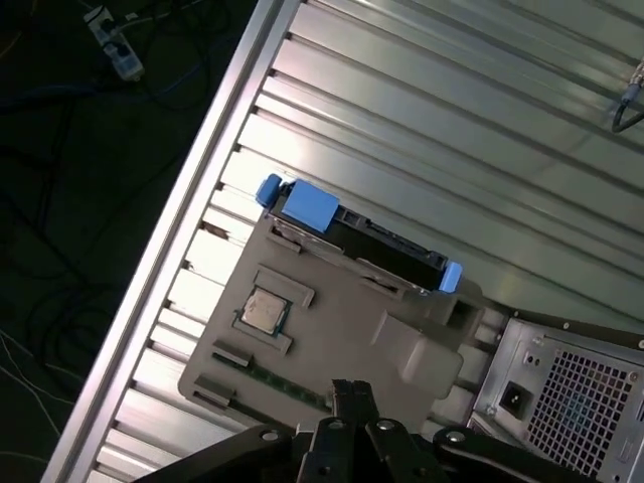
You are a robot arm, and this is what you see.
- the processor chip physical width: 3.4 centimeters
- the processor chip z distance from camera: 35.4 centimeters
